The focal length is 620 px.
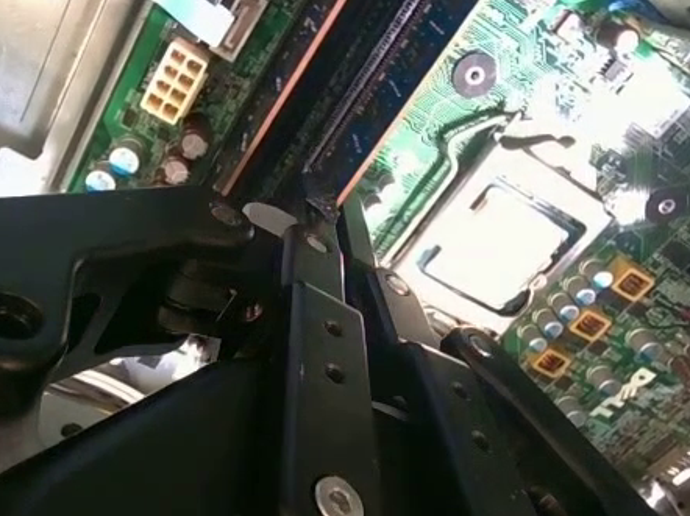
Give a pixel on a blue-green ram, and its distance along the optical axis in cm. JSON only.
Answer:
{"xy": [423, 14], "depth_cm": 14.8}

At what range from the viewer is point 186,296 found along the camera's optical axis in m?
0.104

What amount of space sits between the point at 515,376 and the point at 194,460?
2.68 inches

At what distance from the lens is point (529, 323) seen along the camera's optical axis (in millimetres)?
206

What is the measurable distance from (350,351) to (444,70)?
99 millimetres

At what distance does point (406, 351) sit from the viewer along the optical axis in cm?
10.3

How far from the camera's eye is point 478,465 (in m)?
0.081

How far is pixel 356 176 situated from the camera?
0.156m

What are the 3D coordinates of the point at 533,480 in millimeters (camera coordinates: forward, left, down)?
(102, -30, 36)

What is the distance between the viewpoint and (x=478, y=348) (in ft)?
0.394

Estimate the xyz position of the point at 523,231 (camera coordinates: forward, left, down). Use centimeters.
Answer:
(18.7, -5.3, -0.8)

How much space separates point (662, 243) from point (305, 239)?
131 millimetres

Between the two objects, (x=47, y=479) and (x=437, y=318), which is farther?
(x=437, y=318)

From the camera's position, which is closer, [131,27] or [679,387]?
[131,27]

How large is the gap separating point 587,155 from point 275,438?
142 millimetres

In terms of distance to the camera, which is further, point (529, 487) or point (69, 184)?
point (69, 184)

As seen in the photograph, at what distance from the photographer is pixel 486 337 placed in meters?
0.126

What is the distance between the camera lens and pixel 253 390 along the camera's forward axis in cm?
8.4
